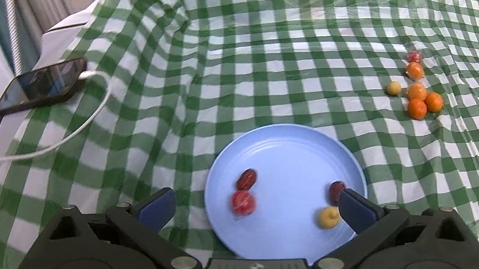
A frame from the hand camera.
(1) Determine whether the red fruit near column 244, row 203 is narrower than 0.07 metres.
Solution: yes
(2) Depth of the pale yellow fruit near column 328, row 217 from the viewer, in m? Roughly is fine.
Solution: about 0.27 metres
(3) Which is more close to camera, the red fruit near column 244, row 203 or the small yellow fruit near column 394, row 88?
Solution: the red fruit
